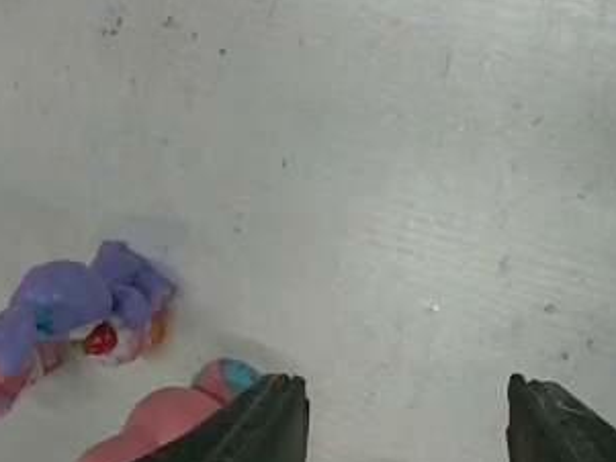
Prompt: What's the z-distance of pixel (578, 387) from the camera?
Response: About 27.2 cm from the camera.

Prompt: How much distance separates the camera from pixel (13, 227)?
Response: Its depth is about 37.0 cm.

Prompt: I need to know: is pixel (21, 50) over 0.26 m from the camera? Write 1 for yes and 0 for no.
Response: 1

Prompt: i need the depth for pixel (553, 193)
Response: 26.4 cm or so.

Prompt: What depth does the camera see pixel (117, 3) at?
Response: Roughly 32.4 cm.

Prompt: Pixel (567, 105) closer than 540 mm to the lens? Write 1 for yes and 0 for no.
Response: 1

